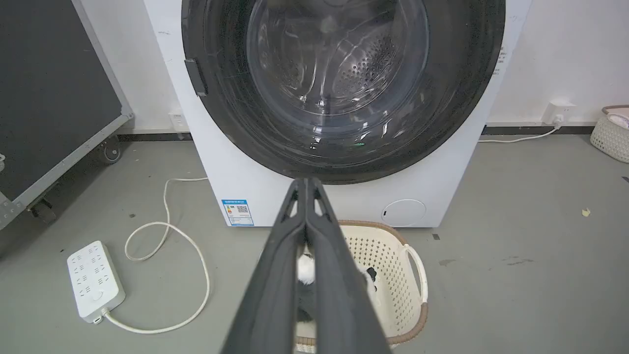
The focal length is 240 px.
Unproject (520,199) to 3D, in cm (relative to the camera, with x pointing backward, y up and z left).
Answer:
(-76.2, -9.5, -68.6)

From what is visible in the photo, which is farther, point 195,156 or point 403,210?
point 195,156

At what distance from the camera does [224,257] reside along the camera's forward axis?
655 millimetres

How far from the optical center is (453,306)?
1.747ft

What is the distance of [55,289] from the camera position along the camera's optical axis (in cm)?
60.3

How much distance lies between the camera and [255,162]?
1.790ft

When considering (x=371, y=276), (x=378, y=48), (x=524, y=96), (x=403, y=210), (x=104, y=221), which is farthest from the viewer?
(x=524, y=96)

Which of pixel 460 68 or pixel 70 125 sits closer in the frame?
pixel 460 68

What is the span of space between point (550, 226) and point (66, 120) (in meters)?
1.59

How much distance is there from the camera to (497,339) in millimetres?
473

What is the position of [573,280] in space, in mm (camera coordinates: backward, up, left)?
(-550, -270, -649)

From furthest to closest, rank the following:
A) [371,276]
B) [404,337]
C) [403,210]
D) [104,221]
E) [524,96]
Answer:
[524,96] > [104,221] > [403,210] > [371,276] > [404,337]

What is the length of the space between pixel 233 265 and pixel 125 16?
0.98m

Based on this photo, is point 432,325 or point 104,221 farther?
point 104,221

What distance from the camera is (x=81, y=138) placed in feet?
2.79

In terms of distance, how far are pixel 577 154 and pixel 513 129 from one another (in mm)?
249

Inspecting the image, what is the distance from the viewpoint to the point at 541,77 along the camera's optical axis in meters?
0.90

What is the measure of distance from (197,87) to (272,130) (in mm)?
148

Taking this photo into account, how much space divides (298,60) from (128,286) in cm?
69.5

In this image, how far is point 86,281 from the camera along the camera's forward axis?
589 mm

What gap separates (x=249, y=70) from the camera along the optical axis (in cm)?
43.3

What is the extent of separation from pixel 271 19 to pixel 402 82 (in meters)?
0.26

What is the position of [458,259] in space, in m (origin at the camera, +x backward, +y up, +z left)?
(-0.619, -0.233, -0.385)
